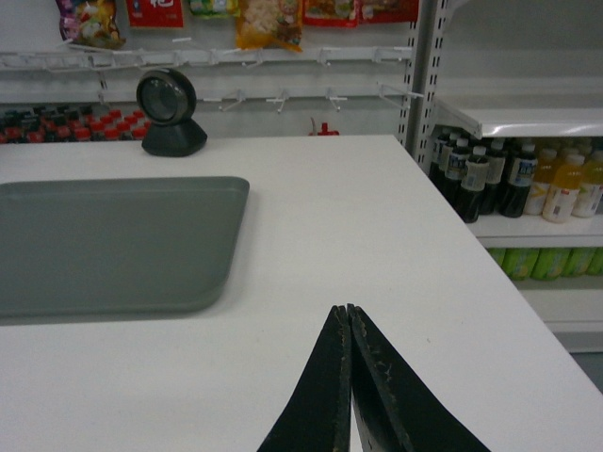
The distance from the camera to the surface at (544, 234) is 39.1 inches.
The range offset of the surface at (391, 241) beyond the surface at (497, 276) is 2.2 inches.
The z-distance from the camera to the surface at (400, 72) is 43.8 inches.
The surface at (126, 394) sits 9.6 inches from the camera.
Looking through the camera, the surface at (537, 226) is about 40.7 inches away.
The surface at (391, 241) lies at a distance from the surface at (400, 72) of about 34.5 inches.
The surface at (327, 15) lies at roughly 39.0 inches from the camera.
